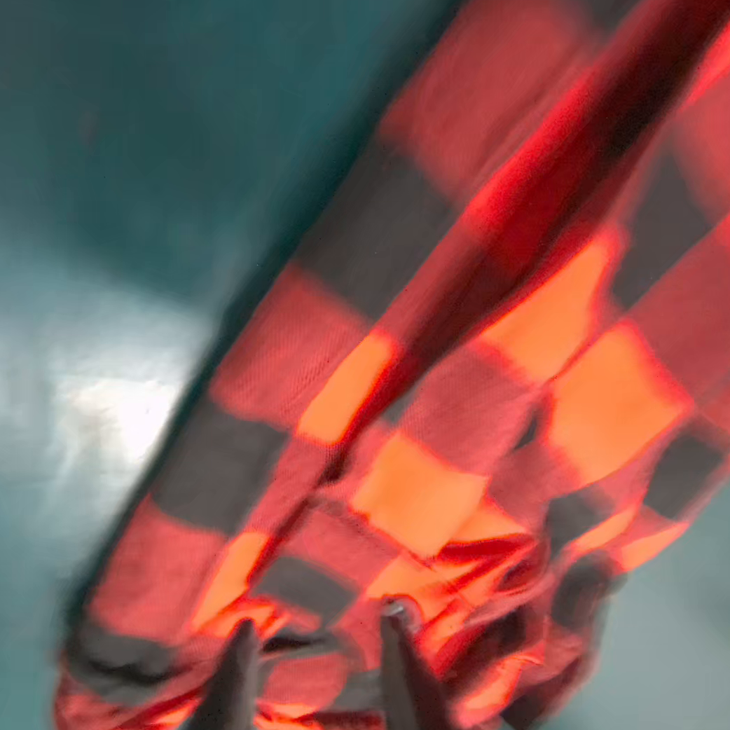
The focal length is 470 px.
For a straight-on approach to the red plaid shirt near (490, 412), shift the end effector 5.5 cm right and 1.6 cm up.
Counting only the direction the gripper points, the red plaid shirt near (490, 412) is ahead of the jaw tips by 6.6 cm.
